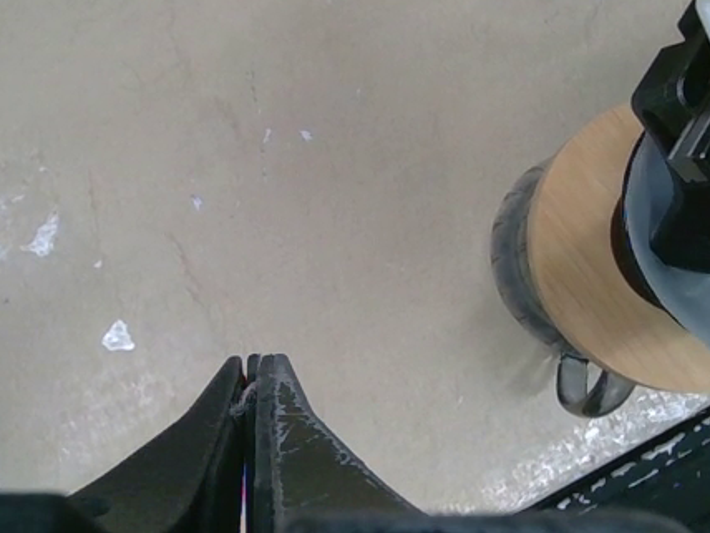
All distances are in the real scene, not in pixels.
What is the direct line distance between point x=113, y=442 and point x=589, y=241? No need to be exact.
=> roughly 258 millimetres
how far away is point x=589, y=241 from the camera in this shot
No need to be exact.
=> roughly 287 millimetres
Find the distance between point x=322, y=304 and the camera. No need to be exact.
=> roughly 386 millimetres
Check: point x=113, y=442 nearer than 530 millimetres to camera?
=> yes
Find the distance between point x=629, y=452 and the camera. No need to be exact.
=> roughly 386 millimetres
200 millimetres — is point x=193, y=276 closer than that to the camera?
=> no
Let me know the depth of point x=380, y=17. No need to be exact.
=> roughly 408 millimetres
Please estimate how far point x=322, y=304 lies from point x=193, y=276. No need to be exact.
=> roughly 72 millimetres
